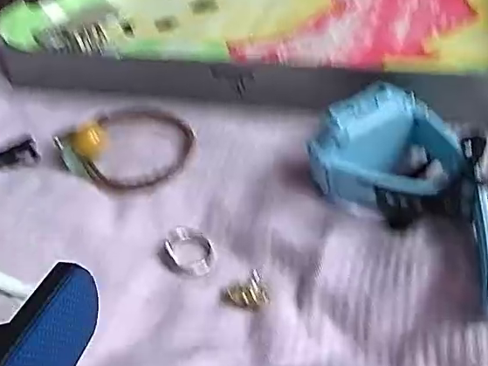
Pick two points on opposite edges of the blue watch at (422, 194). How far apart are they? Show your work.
True span ≈ 4.7 cm
Edges: (397, 228), (465, 138)
Span in the image = sqrt((465 - 397)^2 + (228 - 138)^2) = 113 px
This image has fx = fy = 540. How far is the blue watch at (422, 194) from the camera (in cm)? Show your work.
Depth = focal length * true span / span in the image = 540 * 4.7 / 113 = 22.5 cm
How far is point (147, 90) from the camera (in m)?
0.293
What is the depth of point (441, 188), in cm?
19.9
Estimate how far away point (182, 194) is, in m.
0.240
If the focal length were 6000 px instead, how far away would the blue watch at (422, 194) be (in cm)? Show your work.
Depth = focal length * true span / span in the image = 6000 * 4.7 / 113 = 249.6 cm
